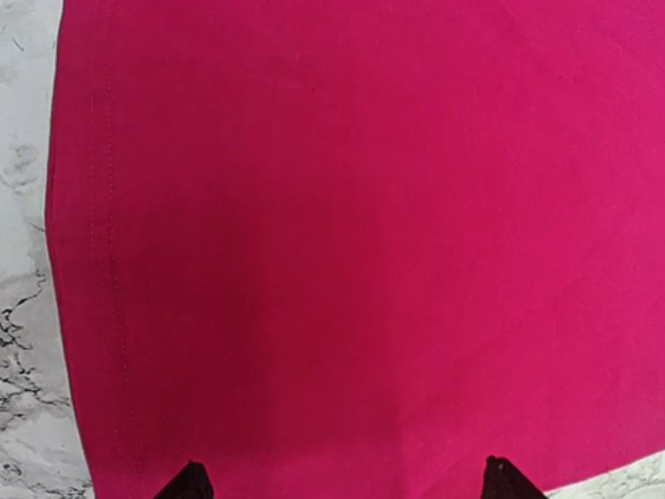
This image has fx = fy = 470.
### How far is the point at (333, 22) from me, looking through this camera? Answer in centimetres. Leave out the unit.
15.1

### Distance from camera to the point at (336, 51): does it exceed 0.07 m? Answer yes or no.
yes

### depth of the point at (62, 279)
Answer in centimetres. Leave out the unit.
13.7

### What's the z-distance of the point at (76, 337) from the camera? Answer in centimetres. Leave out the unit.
13.7

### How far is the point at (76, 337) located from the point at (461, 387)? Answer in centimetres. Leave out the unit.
13.2

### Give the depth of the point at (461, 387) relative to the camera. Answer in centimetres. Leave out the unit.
15.3

